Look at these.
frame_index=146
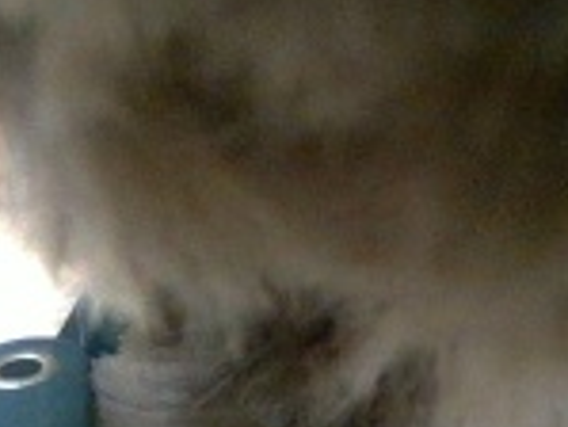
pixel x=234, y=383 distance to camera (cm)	7.2
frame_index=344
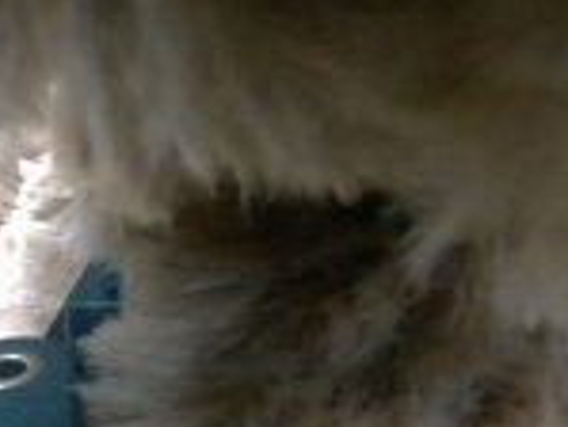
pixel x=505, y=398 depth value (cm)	7.0
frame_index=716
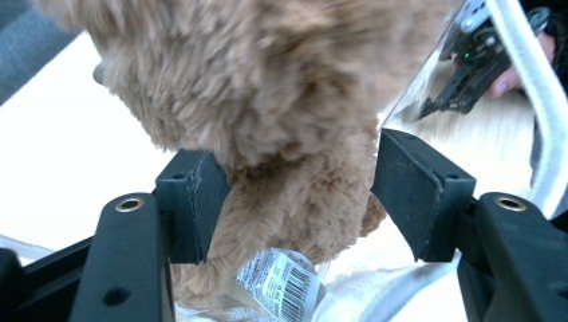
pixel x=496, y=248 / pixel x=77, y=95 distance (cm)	43.7
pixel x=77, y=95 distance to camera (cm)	36.0
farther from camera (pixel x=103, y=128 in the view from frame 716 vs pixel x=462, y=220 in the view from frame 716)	pixel x=103, y=128 in the view from frame 716
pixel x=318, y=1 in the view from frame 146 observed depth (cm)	5.2
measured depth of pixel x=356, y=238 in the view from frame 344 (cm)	7.4
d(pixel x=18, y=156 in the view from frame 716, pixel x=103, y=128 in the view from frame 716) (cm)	9.2
